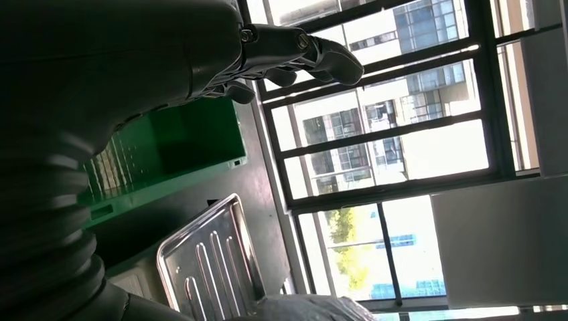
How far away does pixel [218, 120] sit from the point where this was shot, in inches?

21.1 in, roughly.

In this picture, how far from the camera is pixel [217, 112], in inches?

Maybe 21.1 in.

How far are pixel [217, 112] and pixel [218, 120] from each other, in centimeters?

Around 1.6 cm.

